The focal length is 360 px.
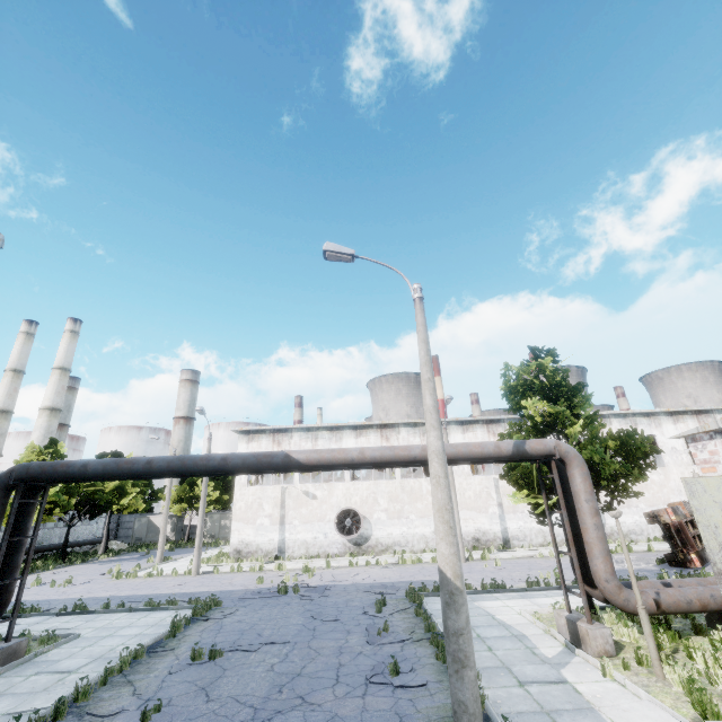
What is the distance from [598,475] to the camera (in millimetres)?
11484

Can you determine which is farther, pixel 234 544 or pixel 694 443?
pixel 234 544

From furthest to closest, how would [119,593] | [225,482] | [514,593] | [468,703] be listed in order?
1. [225,482]
2. [119,593]
3. [514,593]
4. [468,703]

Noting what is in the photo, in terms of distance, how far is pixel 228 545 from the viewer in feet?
131

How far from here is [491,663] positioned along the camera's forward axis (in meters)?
8.84

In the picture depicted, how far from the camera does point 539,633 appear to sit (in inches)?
418

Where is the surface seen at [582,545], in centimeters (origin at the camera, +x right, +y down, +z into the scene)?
(661, 550, 1077)

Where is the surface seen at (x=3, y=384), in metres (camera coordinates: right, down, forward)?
(-52.45, 3.40, 53.03)

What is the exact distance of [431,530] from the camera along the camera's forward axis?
27.6 metres

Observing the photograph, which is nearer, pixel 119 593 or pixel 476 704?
pixel 476 704

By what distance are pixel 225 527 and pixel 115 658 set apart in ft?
126

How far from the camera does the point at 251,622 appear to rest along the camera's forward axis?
42.5ft

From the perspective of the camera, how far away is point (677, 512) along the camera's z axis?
1945cm

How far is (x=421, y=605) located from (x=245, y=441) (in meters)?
20.3

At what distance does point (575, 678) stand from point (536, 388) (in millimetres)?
9197

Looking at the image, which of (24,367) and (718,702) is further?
(24,367)

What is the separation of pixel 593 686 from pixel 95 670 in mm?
12135

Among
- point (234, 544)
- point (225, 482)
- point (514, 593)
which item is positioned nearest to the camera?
point (514, 593)

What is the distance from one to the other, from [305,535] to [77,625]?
621 inches

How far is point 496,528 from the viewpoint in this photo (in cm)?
2767

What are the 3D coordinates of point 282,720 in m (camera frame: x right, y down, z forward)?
(-1.50, 6.88, 6.91)

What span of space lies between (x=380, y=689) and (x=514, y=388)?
10917mm

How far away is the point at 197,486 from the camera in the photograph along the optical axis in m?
44.3
